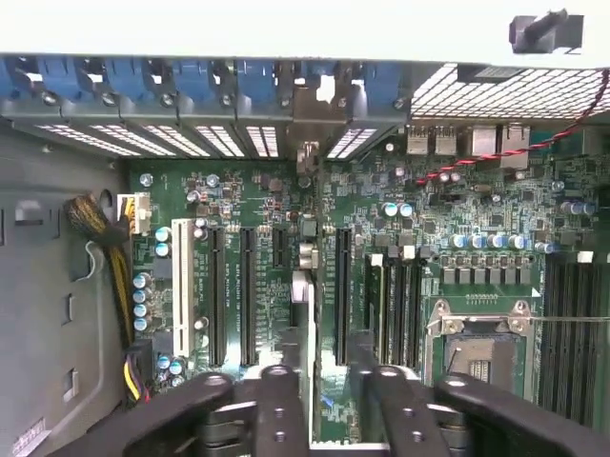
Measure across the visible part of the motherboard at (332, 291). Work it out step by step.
Physical span ≈ 30.9 cm
Opposite edges: (134, 303), (601, 276)
Span in pixels = √((601 − 134)² + (303 − 276)²) = 468 px
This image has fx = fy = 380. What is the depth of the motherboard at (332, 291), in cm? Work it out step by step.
Distance = focal length × physical span / span in pixels = 380 × 30.9 / 468 = 25.1 cm
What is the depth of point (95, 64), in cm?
11.5
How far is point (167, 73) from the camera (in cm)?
12.2
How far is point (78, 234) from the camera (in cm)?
19.1
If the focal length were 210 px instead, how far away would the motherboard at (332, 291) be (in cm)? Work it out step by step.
Distance = focal length × physical span / span in pixels = 210 × 30.9 / 468 = 13.9 cm
